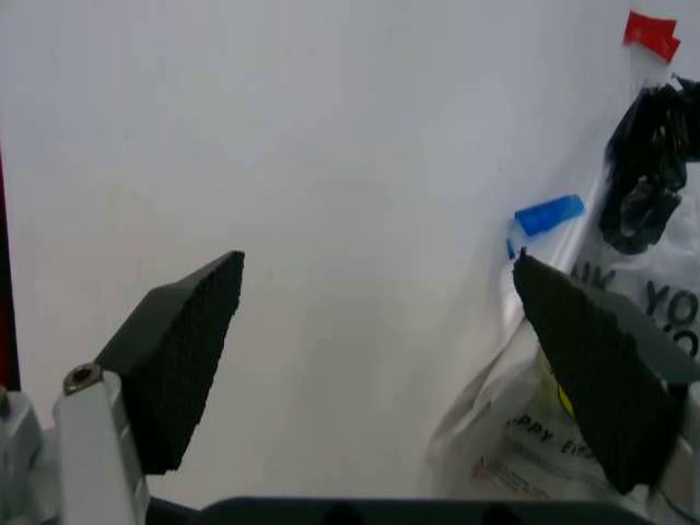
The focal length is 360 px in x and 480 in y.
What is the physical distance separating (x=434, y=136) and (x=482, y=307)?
177 mm

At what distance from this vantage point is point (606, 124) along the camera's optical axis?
0.406 metres

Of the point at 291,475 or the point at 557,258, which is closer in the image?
the point at 557,258

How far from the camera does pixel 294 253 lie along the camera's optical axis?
47.2 cm

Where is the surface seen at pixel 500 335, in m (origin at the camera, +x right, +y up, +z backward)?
(0.200, -0.071, -0.465)

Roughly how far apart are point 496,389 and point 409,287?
138 mm

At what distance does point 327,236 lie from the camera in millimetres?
463

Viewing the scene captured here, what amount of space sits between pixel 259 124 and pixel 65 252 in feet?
1.057

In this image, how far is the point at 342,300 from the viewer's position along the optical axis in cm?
47.9

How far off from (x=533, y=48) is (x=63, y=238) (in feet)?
2.093

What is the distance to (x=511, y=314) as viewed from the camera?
39.2cm

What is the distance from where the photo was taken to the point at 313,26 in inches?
16.25

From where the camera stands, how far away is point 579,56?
1.296 feet

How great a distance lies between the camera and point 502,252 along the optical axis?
44.5cm

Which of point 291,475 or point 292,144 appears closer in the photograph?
point 292,144

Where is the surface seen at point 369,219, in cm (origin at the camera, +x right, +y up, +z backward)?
(2.7, 4.1, -45.4)

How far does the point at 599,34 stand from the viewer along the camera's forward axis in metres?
0.389

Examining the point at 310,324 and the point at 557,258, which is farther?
the point at 310,324

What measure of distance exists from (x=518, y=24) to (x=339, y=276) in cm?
30.3

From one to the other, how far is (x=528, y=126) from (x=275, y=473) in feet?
1.656

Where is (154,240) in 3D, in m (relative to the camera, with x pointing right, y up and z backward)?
(-0.265, 0.023, -0.485)
